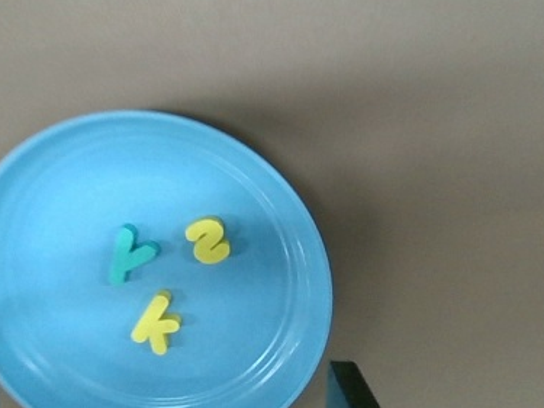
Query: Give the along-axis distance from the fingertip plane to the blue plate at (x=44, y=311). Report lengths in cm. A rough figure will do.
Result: 15 cm
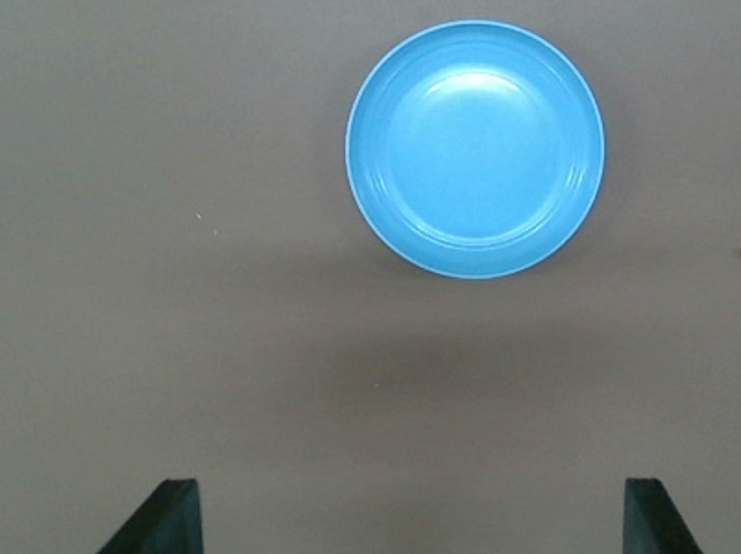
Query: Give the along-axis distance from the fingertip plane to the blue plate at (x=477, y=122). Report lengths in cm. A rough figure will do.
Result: 40 cm
